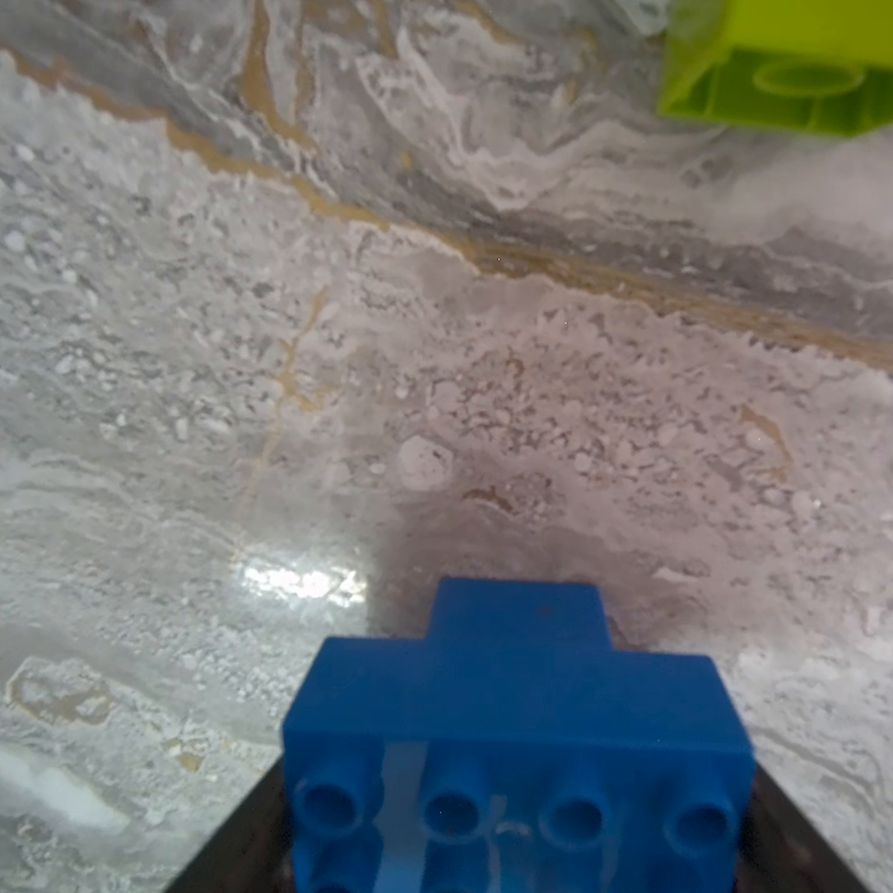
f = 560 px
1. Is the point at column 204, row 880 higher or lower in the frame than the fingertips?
lower
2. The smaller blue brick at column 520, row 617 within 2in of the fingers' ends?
yes
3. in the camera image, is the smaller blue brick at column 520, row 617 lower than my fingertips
no
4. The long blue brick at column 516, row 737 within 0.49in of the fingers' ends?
no
